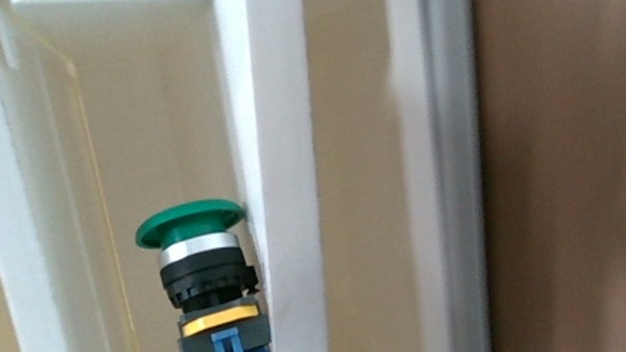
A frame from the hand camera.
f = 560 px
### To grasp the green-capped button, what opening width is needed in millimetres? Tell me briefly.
For the green-capped button, the width is 10 mm.

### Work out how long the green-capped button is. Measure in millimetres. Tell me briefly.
The true length of the green-capped button, not its pixel size, is 33 mm.

